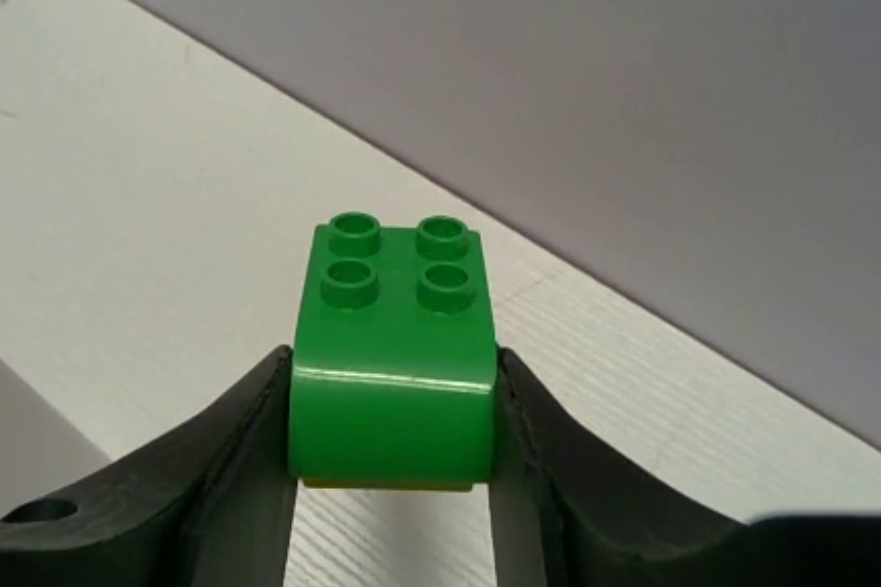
width of the green brick: 0.03 metres
